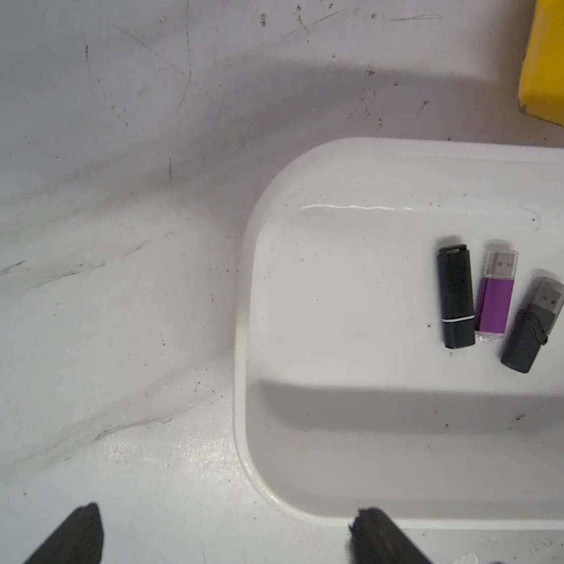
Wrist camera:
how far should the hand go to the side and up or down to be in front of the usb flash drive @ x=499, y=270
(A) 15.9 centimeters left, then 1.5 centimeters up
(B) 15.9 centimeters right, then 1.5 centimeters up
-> (B)
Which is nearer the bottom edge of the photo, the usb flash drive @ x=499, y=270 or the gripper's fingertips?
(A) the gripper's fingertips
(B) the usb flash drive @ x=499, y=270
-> (A)
